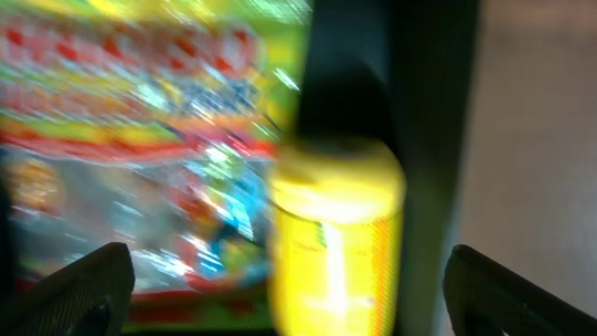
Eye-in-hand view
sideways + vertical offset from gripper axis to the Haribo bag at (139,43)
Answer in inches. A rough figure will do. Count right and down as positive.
-2, -2
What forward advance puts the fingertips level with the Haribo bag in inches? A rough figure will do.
3
